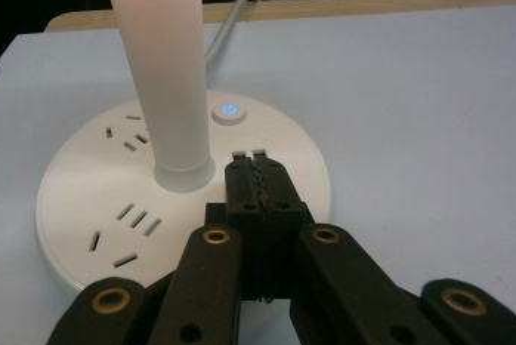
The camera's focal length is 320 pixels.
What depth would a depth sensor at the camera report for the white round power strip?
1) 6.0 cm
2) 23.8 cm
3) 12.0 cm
3
